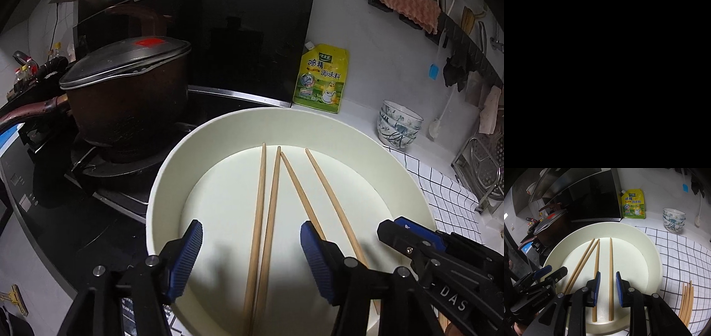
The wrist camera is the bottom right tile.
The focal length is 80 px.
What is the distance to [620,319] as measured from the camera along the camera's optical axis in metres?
0.114

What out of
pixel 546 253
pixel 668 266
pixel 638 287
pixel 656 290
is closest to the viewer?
pixel 656 290

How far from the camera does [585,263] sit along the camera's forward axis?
0.725ft

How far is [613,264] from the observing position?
0.202m

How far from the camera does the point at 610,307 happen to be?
134mm

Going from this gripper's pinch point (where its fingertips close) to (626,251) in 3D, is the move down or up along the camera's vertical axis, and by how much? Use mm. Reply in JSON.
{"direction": "up", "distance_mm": 50}

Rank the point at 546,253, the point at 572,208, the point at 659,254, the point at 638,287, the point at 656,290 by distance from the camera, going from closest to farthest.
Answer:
the point at 656,290, the point at 659,254, the point at 638,287, the point at 546,253, the point at 572,208

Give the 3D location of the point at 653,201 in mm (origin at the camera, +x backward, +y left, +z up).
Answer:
(-295, -244, 290)

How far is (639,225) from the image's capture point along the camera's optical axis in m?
0.346

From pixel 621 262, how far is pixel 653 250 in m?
0.086

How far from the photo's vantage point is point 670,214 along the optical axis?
0.209 metres

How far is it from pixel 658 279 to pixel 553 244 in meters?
0.357

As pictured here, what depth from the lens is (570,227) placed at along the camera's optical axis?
31.4 cm

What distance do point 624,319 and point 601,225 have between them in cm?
26.2

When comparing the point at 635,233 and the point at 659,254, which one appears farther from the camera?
the point at 635,233

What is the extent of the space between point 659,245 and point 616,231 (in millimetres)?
161

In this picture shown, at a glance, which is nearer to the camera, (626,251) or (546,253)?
(626,251)

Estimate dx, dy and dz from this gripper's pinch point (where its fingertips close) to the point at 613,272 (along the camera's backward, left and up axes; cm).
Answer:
(-5.8, -1.2, -0.3)

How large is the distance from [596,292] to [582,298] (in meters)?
0.020

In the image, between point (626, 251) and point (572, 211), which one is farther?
point (572, 211)

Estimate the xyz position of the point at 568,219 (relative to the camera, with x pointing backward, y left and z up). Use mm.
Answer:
(-293, 173, 160)

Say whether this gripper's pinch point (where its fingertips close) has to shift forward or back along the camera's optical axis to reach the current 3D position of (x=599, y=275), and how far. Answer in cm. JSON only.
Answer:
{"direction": "back", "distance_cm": 1.9}

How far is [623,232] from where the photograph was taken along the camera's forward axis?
231 mm

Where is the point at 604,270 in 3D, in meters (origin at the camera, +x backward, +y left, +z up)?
(-0.195, 0.007, -0.035)

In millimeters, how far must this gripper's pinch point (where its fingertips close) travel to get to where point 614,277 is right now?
53

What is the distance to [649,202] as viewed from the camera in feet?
1.029

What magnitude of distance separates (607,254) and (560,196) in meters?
0.635
